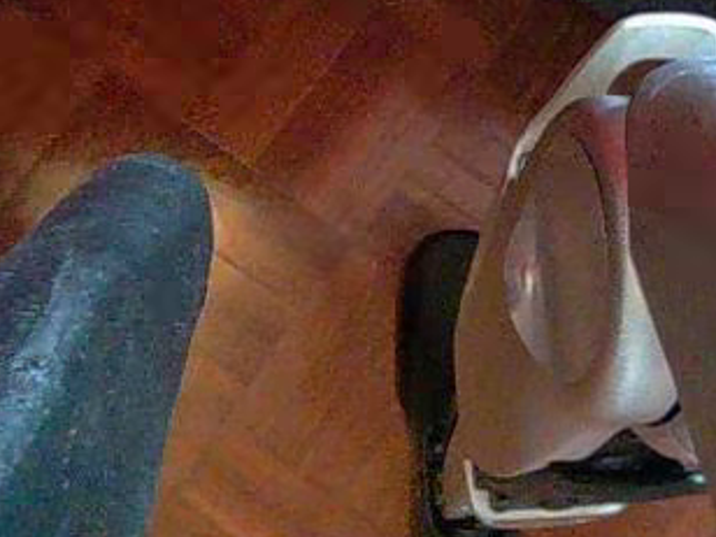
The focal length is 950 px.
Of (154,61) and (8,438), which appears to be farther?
(154,61)

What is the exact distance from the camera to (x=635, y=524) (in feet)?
1.895

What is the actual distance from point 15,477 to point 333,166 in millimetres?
505

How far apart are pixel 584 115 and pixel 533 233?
4.4 centimetres

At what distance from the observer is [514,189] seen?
0.842 ft

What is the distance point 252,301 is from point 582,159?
1.217ft

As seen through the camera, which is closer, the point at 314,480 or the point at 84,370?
the point at 84,370

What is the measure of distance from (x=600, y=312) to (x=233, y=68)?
15.31 inches

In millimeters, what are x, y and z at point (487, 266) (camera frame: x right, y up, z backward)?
(40, 1, -287)

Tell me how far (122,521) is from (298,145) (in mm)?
490

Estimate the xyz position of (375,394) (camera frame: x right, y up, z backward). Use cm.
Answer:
(1.1, -7.3, -56.5)

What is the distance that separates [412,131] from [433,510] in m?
0.224

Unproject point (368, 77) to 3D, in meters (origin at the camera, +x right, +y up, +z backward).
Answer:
(0.006, 0.116, -0.560)

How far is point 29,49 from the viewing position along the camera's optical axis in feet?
1.799

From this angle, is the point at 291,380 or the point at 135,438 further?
the point at 291,380

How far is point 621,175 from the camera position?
19.4cm

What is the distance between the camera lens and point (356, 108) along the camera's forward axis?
1.837ft

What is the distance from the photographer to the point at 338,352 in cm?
56.3

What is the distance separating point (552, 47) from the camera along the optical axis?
561 millimetres

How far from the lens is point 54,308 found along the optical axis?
0.230 feet

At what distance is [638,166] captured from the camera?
6.99 inches
